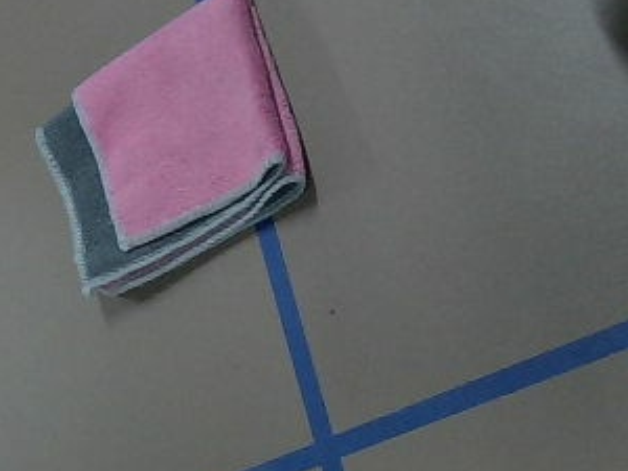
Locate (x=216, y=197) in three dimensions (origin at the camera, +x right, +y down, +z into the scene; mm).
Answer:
(-46, -17, 455)

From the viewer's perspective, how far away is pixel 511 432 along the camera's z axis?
37.2cm

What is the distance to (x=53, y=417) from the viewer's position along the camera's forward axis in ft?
1.602

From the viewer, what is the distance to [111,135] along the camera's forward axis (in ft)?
1.623

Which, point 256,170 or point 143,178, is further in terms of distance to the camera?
point 143,178

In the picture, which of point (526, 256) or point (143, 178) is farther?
point (143, 178)

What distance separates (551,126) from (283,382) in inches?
6.20

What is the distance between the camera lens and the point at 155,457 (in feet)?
1.482

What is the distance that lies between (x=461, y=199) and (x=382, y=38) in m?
0.089

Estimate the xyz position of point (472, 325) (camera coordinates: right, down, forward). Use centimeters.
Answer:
(6.4, 3.7, 39.1)

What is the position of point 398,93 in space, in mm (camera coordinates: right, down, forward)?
(37, -63, 435)

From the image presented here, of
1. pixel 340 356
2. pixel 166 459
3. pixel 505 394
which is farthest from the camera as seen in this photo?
pixel 166 459

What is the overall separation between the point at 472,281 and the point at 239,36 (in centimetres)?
16.6

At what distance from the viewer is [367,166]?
0.434 meters

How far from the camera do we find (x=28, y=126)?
0.548 metres

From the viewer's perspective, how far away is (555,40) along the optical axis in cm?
40.4

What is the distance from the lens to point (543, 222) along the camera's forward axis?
1.271ft

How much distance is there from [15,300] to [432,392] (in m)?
0.248

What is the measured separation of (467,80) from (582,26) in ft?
0.166

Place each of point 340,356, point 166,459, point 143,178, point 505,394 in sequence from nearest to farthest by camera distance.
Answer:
point 505,394 < point 340,356 < point 166,459 < point 143,178

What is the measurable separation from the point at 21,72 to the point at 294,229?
8.51 inches

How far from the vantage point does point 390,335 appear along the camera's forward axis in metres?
0.408

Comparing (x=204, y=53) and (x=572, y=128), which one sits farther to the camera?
(x=204, y=53)
